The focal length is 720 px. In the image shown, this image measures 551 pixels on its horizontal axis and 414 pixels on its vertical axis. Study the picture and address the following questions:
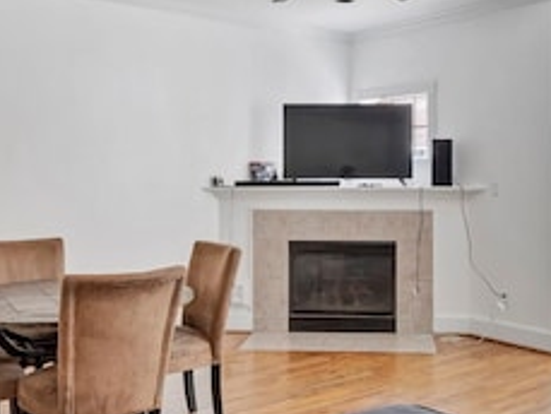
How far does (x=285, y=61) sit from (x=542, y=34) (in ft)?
7.27

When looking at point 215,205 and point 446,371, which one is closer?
point 446,371

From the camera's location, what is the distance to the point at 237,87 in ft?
19.4

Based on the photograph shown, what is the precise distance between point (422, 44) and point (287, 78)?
1187 mm

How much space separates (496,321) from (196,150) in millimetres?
2642

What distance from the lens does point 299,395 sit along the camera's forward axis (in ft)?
13.6

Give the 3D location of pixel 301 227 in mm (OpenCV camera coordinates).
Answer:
(230, 155, 5712)

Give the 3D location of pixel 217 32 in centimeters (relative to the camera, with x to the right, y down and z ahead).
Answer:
(-44, -140, 579)

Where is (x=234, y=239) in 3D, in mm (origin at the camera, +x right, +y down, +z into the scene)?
(-299, 249, 5796)

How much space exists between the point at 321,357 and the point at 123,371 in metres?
2.37

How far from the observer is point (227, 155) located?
5.89 metres

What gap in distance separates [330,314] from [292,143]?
1.40m

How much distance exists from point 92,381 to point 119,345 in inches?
6.2

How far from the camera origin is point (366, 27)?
20.5ft

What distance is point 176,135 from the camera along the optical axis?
5.62m

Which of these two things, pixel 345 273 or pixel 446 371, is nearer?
pixel 446 371

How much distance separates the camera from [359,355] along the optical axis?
5040 mm

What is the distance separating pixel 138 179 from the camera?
5.44 meters

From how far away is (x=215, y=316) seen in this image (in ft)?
11.8

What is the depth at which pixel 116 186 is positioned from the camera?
5.33 metres

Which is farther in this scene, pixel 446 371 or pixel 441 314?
pixel 441 314
